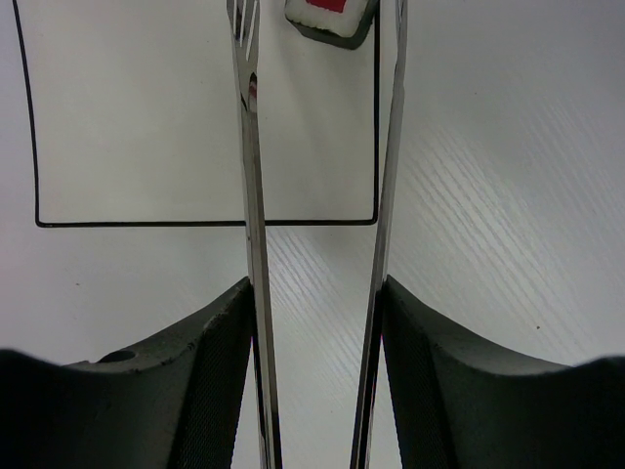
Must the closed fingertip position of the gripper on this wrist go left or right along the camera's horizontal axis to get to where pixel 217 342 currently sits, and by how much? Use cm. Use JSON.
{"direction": "left", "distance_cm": 2.3}

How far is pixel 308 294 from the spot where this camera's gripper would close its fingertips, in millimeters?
107

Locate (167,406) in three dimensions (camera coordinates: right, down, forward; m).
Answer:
(-0.025, 0.028, 0.063)

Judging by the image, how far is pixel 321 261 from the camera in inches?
9.81

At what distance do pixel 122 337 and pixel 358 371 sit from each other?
17.1 cm

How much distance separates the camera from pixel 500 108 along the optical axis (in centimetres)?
22.2

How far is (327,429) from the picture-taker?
0.27 metres

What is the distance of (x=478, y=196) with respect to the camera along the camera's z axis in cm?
23.2

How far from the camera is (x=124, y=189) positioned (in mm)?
247

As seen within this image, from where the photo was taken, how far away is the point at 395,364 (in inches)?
4.44

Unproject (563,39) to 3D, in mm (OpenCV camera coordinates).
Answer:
(138, -110, 212)

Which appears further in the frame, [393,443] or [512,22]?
[393,443]

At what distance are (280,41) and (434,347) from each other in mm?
202

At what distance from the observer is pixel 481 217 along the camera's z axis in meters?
0.23

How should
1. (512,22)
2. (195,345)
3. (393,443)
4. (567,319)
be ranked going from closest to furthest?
(195,345) → (512,22) → (567,319) → (393,443)

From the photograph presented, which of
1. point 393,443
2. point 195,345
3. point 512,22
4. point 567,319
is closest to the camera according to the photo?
point 195,345

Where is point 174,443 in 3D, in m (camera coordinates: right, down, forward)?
(-0.026, 0.037, 0.068)

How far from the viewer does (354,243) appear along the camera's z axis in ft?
0.80

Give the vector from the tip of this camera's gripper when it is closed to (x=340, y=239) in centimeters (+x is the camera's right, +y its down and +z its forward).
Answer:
(1.6, -1.6, 9.6)

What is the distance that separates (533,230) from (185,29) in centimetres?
24.3

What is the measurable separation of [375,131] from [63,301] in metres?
0.25

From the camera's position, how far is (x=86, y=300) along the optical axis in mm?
273

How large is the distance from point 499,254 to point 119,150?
249mm

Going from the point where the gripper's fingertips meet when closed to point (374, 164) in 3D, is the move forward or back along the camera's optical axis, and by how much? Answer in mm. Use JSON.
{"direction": "forward", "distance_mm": 79}

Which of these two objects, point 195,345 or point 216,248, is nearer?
point 195,345

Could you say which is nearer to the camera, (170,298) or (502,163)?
(502,163)

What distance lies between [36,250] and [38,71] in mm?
121
